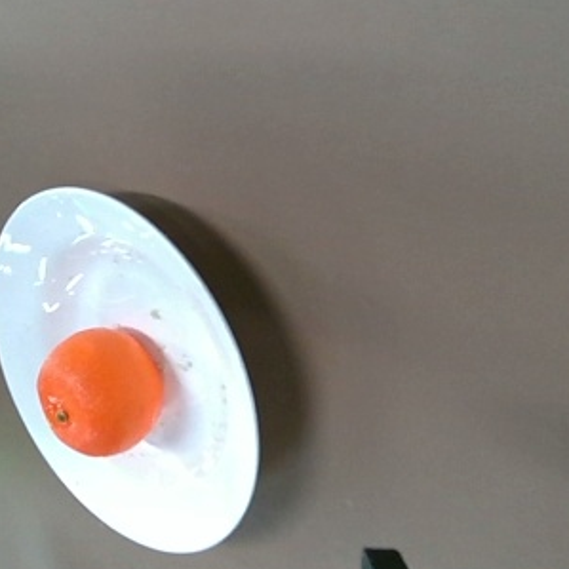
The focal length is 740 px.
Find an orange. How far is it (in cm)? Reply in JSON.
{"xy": [99, 391], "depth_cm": 40.2}
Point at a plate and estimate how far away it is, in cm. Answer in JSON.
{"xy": [204, 474], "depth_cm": 41.7}
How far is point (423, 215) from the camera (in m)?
0.30
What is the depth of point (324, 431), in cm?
37.2
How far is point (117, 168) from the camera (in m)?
0.42
